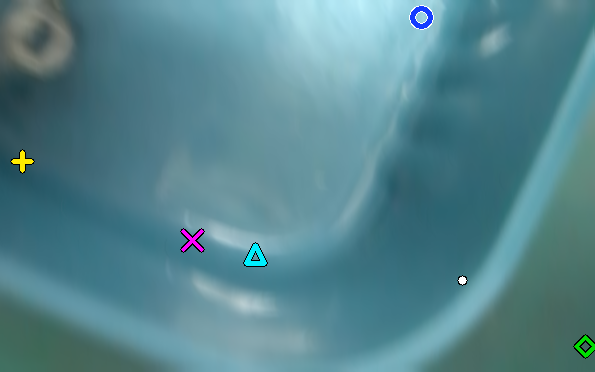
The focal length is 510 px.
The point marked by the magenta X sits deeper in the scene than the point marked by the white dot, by 0.057 metres.
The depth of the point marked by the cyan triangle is 0.175 metres.
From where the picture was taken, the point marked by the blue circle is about 0.174 metres away.
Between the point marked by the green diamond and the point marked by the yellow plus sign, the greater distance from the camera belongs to the point marked by the green diamond.
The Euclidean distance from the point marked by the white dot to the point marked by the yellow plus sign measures 0.139 metres.
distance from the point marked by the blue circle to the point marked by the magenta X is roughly 0.105 metres
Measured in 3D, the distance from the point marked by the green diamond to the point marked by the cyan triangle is 0.120 metres.
